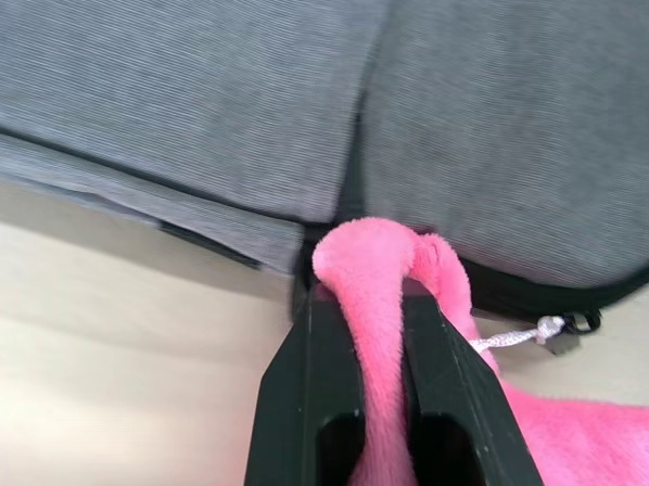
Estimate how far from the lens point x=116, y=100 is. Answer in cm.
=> 10.7 centimeters
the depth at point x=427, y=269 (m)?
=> 0.090 meters
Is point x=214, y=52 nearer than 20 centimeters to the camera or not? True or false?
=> true
